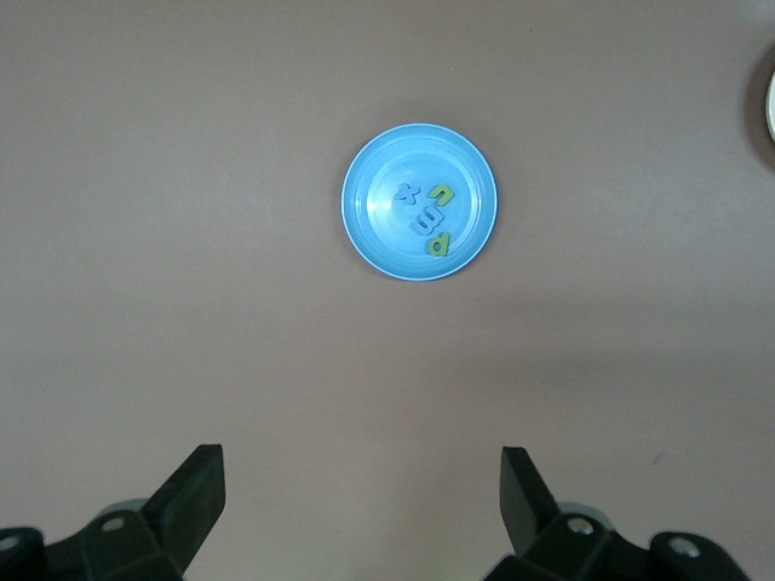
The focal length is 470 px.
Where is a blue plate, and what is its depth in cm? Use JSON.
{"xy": [418, 193], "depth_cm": 61.8}
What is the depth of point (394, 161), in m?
0.613
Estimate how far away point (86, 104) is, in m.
0.629
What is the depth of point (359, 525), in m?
0.683
